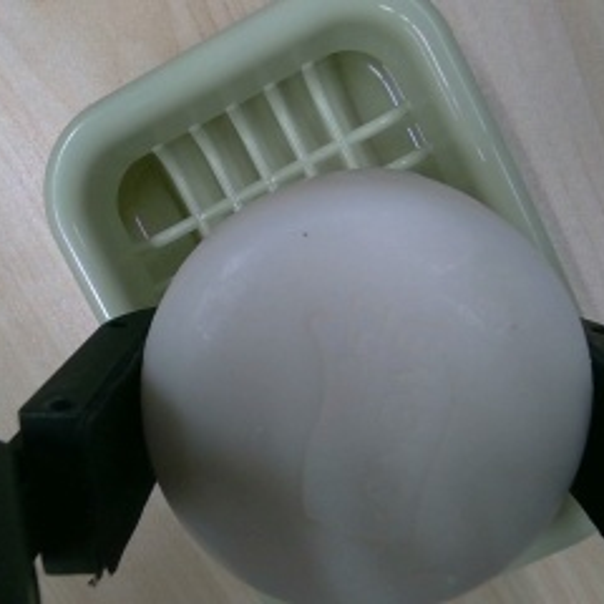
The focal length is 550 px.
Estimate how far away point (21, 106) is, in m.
0.135
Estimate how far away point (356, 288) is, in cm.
6.7
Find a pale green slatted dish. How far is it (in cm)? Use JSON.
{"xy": [268, 76], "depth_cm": 10.5}
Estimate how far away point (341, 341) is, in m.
0.068
